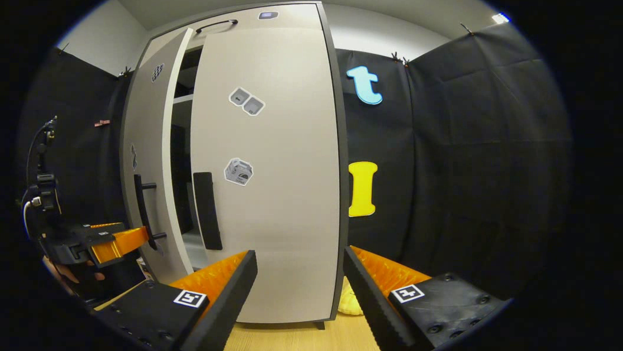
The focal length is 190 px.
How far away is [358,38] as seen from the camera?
3.714 feet

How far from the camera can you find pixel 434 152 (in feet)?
3.035

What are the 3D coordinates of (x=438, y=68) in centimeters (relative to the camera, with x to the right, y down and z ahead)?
(77.8, -68.9, 76.1)

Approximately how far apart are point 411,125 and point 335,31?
42.79 inches

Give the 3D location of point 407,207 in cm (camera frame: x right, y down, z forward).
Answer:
(62.8, 24.2, 110.9)

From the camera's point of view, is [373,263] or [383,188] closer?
[373,263]

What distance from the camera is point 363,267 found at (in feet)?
0.357

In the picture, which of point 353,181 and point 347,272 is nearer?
point 347,272

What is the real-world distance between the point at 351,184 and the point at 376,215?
27.9 centimetres

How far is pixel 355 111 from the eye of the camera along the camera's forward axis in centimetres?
102.9

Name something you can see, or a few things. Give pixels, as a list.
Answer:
- wooden table (292, 338)

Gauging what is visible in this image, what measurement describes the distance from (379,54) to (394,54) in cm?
15.2

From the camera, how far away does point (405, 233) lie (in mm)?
1121

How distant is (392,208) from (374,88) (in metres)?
0.859

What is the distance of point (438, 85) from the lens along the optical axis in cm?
80.8

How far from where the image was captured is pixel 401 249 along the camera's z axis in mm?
1126

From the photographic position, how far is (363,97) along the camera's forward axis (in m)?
1.017

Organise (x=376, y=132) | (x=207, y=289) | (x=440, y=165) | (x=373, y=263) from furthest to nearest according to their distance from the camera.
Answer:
(x=376, y=132) → (x=440, y=165) → (x=373, y=263) → (x=207, y=289)
